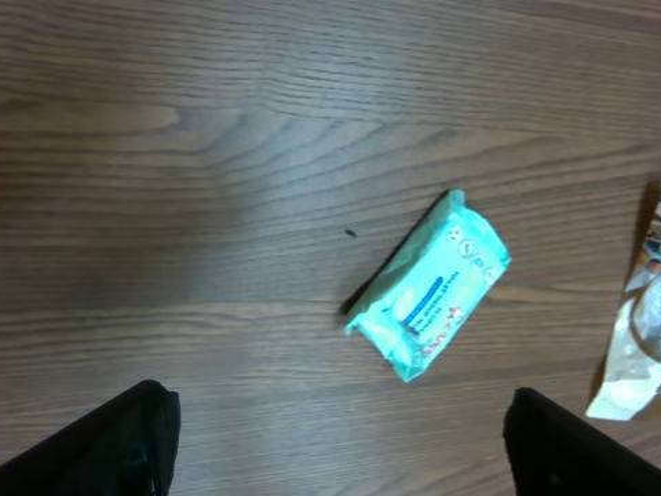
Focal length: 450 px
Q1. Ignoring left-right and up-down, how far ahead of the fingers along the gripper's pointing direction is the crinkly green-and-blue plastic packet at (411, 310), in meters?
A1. 0.188

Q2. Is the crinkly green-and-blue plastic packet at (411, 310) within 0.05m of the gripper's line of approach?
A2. no

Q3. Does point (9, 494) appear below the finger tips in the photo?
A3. yes

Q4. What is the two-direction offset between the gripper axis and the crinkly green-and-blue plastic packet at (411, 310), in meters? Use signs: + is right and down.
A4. 0.051, 0.102

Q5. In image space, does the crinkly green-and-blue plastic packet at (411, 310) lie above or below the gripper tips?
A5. above

